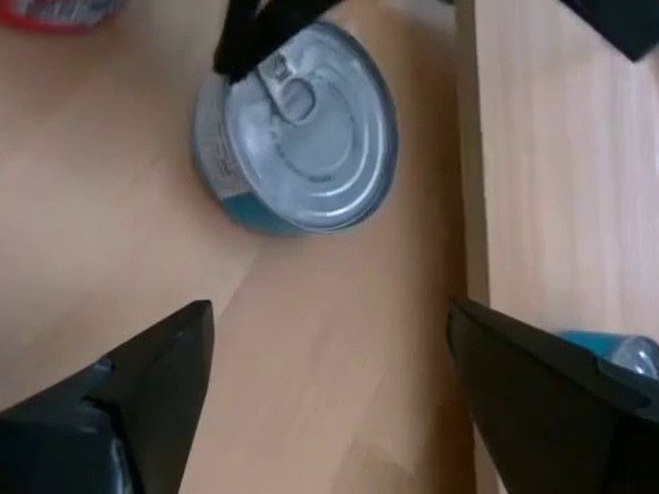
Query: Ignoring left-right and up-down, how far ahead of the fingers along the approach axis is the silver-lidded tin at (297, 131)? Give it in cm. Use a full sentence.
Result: Projected onto the approach axis, the distance from the fingertips to the silver-lidded tin at (297, 131) comes to 7.8 centimeters.
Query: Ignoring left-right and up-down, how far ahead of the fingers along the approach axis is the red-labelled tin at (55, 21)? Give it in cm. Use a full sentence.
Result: Projected onto the approach axis, the distance from the fingertips to the red-labelled tin at (55, 21) comes to 6.8 centimeters.
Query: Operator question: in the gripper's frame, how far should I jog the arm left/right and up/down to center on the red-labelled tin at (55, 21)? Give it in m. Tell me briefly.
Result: You'd move 0.085 meters to the left and 0.074 meters up.
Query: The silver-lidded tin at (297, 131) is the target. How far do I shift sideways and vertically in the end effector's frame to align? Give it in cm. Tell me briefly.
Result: It's 0.4 centimeters to the left and 3.7 centimeters up.
